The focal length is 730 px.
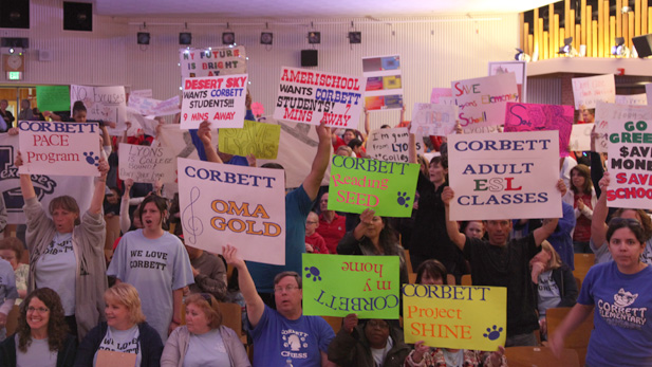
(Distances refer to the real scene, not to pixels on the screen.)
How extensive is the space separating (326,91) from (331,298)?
5.43ft

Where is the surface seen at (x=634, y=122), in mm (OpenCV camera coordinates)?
(2136, -424, 5062)

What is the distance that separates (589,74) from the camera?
54.0ft

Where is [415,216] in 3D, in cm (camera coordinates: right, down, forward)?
(78, 28, 632)

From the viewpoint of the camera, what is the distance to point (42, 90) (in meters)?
10.4

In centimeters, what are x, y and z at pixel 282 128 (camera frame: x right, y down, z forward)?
(-57, -72, 957)

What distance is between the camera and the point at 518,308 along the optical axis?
471cm

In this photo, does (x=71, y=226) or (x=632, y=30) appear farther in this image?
(x=632, y=30)

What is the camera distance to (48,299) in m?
4.79

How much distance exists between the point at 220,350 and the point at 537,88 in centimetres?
1499

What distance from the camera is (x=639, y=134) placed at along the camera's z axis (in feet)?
16.4

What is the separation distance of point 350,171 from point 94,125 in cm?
218

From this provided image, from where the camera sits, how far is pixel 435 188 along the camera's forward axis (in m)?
6.13

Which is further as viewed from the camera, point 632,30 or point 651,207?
point 632,30

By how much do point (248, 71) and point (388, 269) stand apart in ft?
48.4

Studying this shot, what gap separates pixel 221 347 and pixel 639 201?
9.60 feet

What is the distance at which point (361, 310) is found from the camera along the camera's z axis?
14.3 ft

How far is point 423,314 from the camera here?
14.0 feet

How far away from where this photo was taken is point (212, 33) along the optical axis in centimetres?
1820

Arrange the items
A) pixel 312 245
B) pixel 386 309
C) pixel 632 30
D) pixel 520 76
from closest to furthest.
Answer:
pixel 386 309, pixel 312 245, pixel 520 76, pixel 632 30

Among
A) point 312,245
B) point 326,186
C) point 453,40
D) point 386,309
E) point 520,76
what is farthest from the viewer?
point 453,40

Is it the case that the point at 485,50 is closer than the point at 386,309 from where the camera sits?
No

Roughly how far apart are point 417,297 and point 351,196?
0.79m
